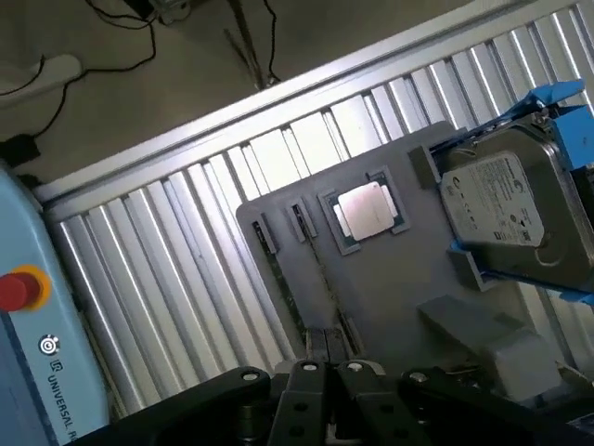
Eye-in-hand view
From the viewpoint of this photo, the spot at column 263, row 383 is 9.8 centimetres away.
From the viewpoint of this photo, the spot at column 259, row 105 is 33.1 centimetres away.
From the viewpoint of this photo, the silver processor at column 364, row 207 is 30.9 centimetres away.
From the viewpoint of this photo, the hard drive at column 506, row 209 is 22.9 centimetres away.
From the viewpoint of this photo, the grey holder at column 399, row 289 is 32.4 centimetres away.
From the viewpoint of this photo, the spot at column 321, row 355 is 12.3 centimetres away.
